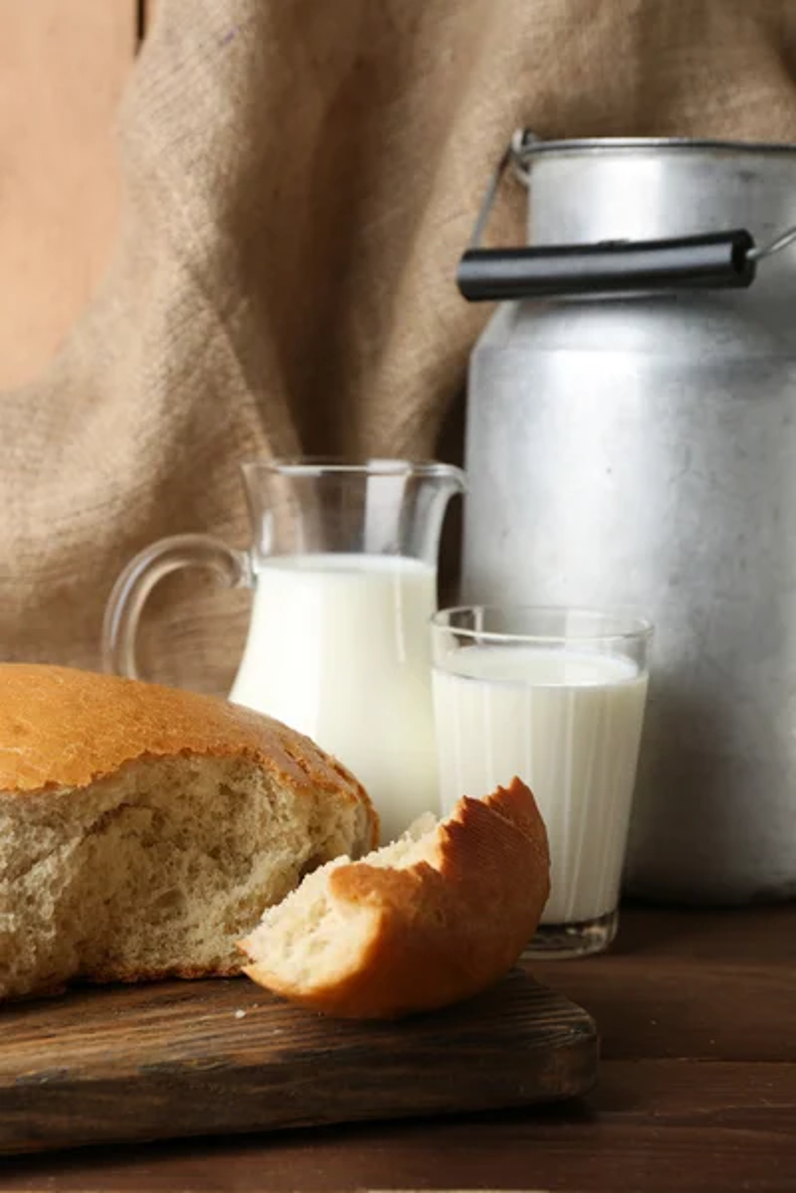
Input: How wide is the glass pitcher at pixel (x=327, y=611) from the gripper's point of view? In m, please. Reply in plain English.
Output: Width-wise, the glass pitcher at pixel (x=327, y=611) comes in at 0.135 metres.
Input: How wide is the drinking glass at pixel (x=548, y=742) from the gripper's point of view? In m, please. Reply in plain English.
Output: Width-wise, the drinking glass at pixel (x=548, y=742) comes in at 0.070 metres.
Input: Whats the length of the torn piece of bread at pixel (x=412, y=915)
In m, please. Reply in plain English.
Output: Based on the photo, the length of the torn piece of bread at pixel (x=412, y=915) is estimated at 0.088 metres.
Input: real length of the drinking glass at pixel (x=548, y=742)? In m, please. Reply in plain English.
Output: Measured end to end, the drinking glass at pixel (x=548, y=742) is approximately 0.119 metres.
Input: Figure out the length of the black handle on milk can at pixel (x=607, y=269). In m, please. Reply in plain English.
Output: From one end to the other, the black handle on milk can at pixel (x=607, y=269) is roughly 0.102 metres.
